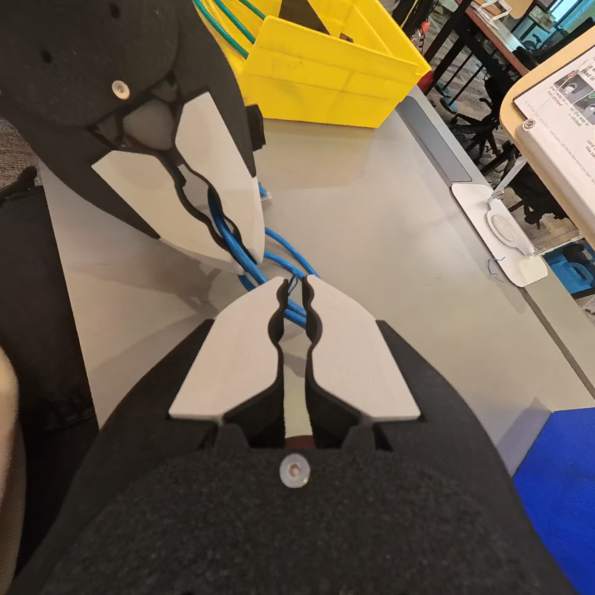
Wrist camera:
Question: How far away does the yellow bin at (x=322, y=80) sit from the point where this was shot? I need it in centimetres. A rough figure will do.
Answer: 31 centimetres

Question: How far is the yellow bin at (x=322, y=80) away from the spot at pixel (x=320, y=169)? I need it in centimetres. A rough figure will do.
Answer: 10 centimetres

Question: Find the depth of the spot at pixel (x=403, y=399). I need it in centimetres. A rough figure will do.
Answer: 7 centimetres

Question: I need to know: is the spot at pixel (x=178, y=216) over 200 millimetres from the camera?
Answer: No

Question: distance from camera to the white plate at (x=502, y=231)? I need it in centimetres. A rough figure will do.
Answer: 47 centimetres

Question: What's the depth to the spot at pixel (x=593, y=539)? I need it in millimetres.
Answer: 171 millimetres

